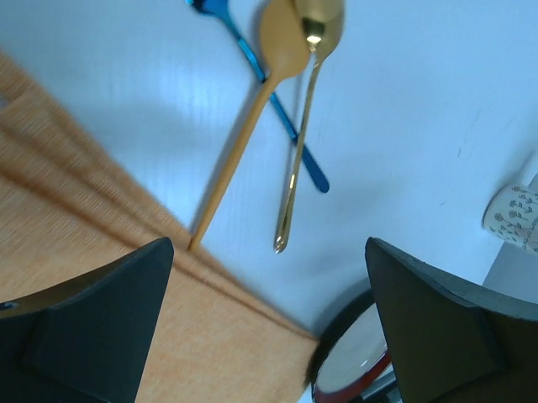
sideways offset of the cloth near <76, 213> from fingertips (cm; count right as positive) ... -9.8
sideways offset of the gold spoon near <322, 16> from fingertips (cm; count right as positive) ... +3.1
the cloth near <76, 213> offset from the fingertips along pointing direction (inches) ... 0.9
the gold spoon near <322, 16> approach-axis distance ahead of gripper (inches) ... 4.9
